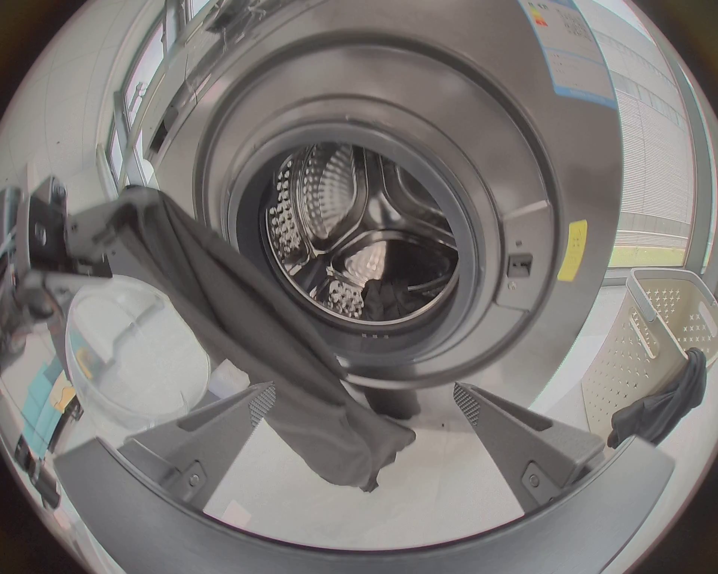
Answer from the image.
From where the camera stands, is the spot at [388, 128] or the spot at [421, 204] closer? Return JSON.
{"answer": "spot at [388, 128]"}

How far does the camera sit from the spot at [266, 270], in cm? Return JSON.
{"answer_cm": 30.8}

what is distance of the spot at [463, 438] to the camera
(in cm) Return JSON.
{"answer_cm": 36.0}

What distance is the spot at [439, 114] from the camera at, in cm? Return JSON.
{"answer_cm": 9.9}

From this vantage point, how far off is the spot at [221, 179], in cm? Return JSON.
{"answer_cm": 18.7}

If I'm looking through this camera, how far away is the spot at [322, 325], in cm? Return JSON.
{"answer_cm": 34.4}

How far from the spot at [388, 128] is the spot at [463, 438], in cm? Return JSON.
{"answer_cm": 59.0}

